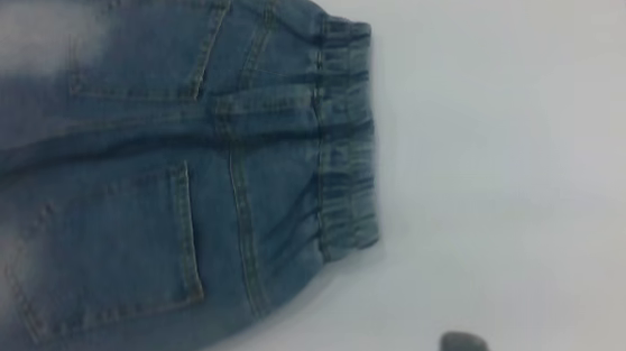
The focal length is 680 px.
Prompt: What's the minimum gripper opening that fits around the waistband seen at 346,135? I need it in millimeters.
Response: 39 mm

